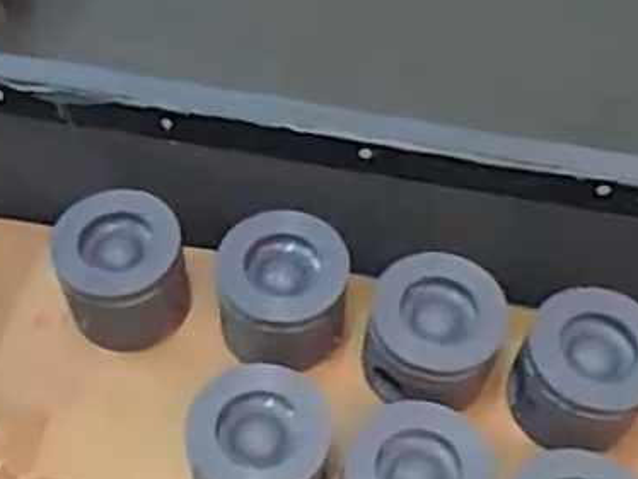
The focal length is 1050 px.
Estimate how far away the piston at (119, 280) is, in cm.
74.7
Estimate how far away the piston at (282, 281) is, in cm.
72.4
